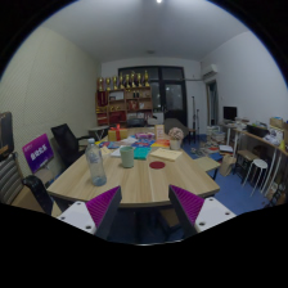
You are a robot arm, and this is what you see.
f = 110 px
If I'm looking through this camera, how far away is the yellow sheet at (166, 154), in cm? 75.1 centimeters
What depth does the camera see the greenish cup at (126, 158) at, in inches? 23.9 inches
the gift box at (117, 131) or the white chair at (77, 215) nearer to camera the white chair
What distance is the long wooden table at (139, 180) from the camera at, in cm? 50.4 centimeters
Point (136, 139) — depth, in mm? 1179 millimeters
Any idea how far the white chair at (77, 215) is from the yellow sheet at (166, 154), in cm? 71.3 centimeters
